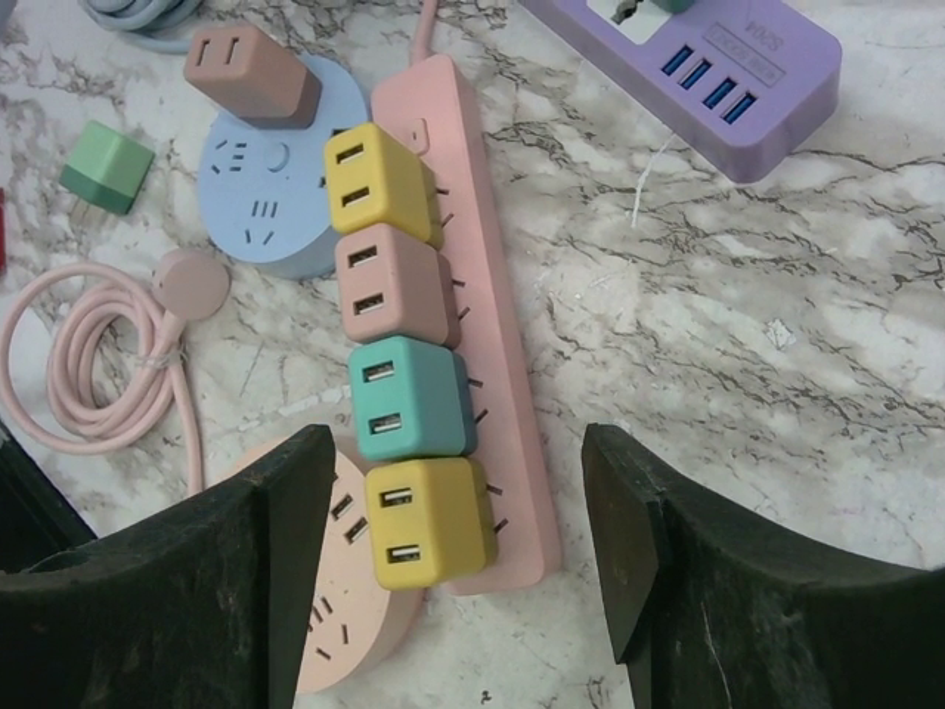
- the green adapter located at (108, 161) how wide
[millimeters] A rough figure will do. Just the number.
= 44
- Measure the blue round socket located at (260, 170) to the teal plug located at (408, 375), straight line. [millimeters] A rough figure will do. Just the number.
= 168
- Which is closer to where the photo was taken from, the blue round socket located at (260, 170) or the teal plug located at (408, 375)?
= teal plug
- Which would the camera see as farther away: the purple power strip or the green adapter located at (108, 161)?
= green adapter
